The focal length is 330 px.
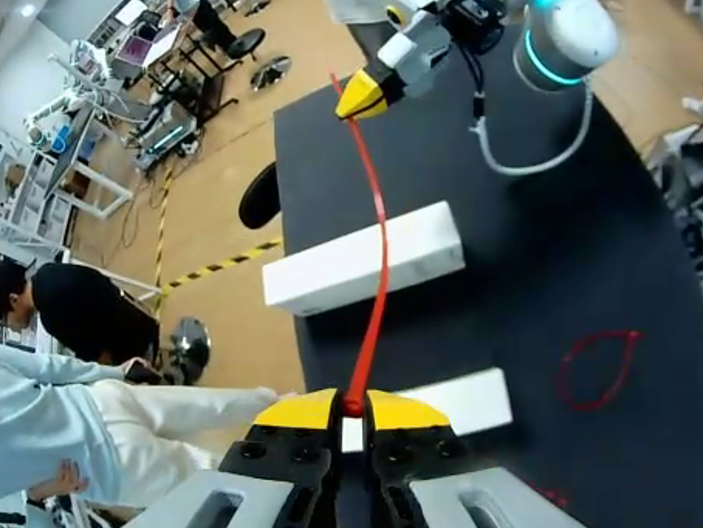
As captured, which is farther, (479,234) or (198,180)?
(198,180)

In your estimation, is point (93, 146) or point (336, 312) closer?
point (336, 312)

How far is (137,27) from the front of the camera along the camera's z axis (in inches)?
110.51

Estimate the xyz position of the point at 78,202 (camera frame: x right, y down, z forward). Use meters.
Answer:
(-2.618, -0.558, 2.284)

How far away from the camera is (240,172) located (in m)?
1.905

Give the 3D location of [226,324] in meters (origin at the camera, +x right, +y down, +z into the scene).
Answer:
(-0.648, 0.318, 1.605)

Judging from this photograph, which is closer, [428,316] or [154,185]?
[428,316]

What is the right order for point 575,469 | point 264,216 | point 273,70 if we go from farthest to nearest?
point 273,70 → point 264,216 → point 575,469

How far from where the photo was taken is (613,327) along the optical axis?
356mm

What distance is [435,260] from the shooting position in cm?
41.5

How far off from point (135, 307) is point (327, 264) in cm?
125.3

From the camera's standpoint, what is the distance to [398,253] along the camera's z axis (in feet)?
1.319

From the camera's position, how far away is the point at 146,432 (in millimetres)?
604

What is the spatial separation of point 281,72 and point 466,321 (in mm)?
2350

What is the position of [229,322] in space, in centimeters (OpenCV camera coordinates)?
(-62.8, 30.8, 160.0)

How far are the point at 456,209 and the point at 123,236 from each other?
282.9 centimetres

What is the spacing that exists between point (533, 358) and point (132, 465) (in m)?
0.799

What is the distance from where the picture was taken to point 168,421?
73.7 cm

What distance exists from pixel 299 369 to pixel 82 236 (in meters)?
3.296

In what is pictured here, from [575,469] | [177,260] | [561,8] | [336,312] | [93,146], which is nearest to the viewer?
[561,8]

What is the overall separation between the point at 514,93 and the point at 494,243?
32.3 cm

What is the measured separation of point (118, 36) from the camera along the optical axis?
3.089 metres

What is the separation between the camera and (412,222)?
0.407m
